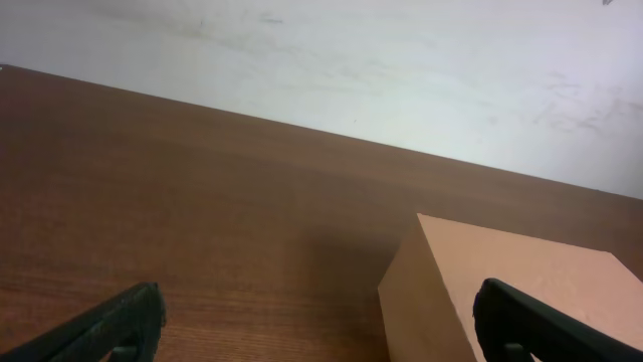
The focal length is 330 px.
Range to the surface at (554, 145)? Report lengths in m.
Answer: 0.673 m.
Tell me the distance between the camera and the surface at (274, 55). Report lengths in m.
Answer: 0.551 m.
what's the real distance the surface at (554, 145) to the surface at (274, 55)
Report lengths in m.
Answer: 0.592 m.
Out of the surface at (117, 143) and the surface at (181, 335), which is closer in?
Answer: The surface at (181, 335).
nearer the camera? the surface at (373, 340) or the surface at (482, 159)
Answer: The surface at (373, 340).
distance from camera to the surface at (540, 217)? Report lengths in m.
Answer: 0.554 m.
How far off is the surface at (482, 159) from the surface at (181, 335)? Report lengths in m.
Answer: 0.644 m.
